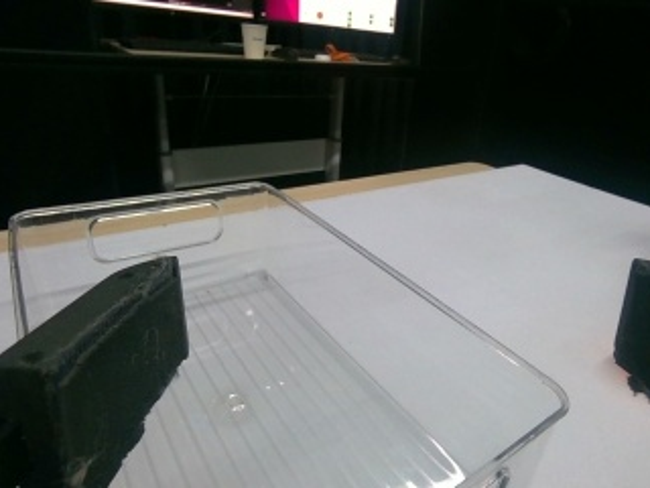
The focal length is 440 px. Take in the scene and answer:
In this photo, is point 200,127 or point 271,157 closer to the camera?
point 200,127

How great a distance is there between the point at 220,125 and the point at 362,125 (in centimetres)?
67.4

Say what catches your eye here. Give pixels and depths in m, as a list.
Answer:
- bin (267, 336): 0.302 m

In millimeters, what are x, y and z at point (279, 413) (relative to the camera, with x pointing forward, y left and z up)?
(243, 24, -93)

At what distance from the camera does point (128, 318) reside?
2.72 inches

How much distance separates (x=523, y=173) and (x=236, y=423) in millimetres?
623

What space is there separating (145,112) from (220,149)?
0.33 meters

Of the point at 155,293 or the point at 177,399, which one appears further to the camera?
the point at 177,399

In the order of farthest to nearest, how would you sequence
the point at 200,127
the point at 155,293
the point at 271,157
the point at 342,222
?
the point at 271,157, the point at 200,127, the point at 342,222, the point at 155,293

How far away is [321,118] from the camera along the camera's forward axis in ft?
6.78

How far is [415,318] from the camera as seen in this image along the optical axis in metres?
0.22

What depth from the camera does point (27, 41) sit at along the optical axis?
1376 millimetres

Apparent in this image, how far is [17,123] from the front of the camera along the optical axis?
1302 millimetres

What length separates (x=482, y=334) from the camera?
0.18m

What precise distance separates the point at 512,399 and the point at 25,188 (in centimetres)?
155.5

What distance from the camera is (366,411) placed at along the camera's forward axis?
0.807 feet

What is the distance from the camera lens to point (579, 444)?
9.11 inches

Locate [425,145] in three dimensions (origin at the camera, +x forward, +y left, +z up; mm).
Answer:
(1586, -369, 360)
